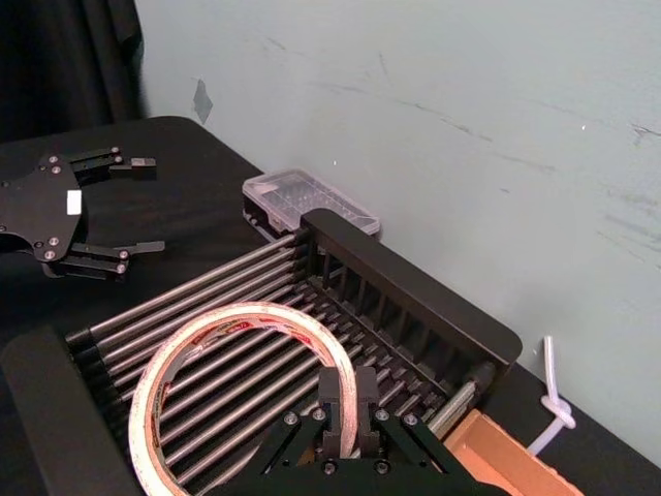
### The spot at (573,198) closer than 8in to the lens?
Nope.

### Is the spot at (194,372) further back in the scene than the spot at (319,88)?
Nope.

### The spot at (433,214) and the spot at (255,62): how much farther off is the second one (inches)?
~5.5in.

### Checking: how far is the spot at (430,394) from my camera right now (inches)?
~12.9in.

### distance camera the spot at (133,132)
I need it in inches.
~27.2in.

